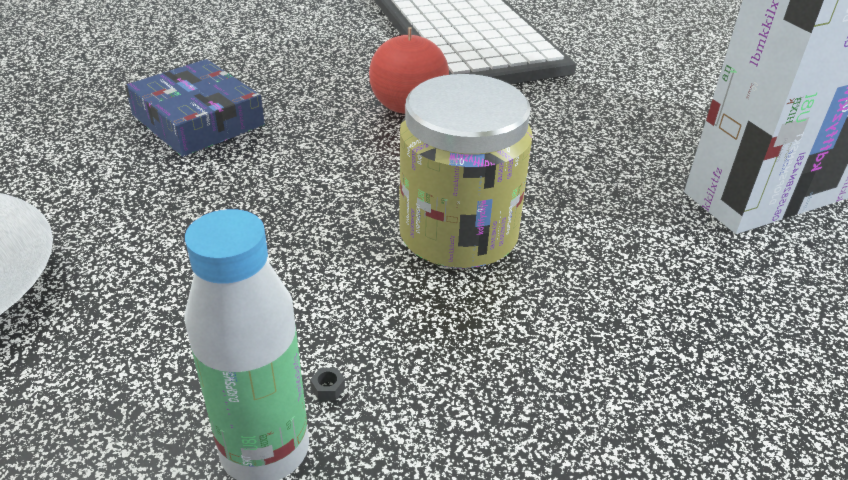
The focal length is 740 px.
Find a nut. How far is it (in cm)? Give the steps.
Position in the image: (330, 390)
Endpoints: (311, 384), (344, 384)
Size in pixels = 344 - 311 = 33 px
Real size ≈ 1.8 cm
Depth = focal length · real size / size in pixels = 740 · 1.8 / 33 = 40.4 cm
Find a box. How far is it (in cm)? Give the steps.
Position in the image: (195, 106)
Endpoints: (144, 123), (252, 89)
Size in pixels = √((252 - 144)² + (123 - 89)²) = 113 px
Real size ≈ 9.1 cm
Depth = focal length · real size / size in pixels = 740 · 9.1 / 113 = 59.6 cm
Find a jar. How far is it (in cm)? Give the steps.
Position in the image: (463, 169)
Endpoints: (464, 268), (466, 74)
Size in pixels = √((466 - 464)² + (268 - 74)²) = 194 px
Real size ≈ 12.2 cm
Depth = focal length · real size / size in pixels = 740 · 12.2 / 194 = 46.5 cm
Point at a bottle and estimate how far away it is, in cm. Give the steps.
Position in the image: (245, 348)
Endpoints: (192, 352), (296, 338)
Size in pixels = √((296 - 192)² + (352 - 338)²) = 105 px
Real size ≈ 4.3 cm
Depth = focal length · real size / size in pixels = 740 · 4.3 / 105 = 30.3 cm
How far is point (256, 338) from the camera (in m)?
0.297
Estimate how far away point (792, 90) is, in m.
0.446
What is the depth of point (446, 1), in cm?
78.7
